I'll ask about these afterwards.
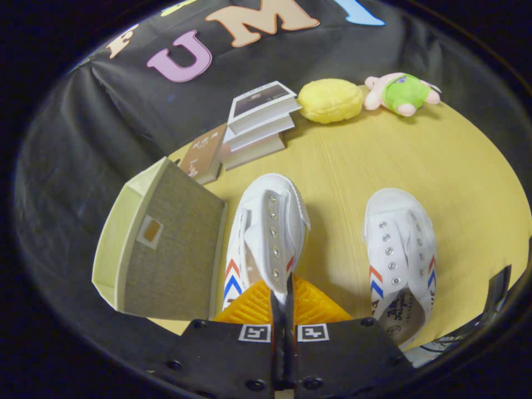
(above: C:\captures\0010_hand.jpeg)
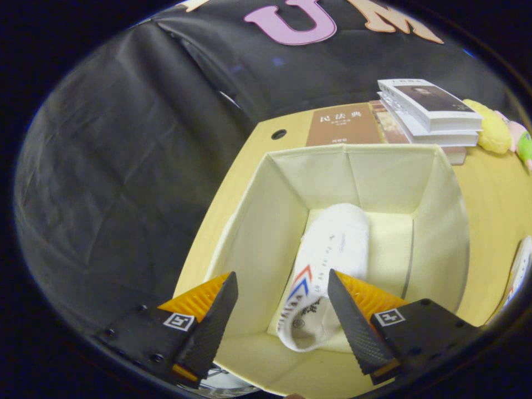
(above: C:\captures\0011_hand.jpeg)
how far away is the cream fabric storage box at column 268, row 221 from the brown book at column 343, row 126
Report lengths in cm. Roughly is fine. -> About 33 centimeters apart.
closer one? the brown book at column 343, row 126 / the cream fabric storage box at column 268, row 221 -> The cream fabric storage box is the nearer one.
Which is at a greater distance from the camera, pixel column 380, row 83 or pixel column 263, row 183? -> Pixel column 380, row 83 is deeper.
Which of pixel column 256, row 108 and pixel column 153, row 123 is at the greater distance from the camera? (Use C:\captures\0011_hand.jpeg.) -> It's pixel column 256, row 108.
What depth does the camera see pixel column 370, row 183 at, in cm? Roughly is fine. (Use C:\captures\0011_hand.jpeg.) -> Its depth is about 19 centimeters.
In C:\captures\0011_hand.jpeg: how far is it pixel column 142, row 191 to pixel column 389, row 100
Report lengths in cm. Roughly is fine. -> Best guess: 83 centimeters.
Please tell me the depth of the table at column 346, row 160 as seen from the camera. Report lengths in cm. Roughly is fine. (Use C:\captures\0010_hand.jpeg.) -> Estimated at 30 centimeters.
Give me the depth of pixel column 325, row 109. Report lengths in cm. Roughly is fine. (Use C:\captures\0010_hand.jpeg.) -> The depth is 33 centimeters.
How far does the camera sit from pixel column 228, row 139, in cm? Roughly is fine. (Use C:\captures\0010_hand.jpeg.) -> The camera is 39 centimeters from pixel column 228, row 139.
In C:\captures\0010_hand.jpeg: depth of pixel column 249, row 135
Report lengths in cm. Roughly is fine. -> About 39 centimeters from the camera.
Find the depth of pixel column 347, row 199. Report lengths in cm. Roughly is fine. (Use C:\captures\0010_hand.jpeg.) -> It's roughly 26 centimeters from the lens.
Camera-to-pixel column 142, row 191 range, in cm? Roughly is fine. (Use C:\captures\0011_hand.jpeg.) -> It's roughly 55 centimeters from the lens.
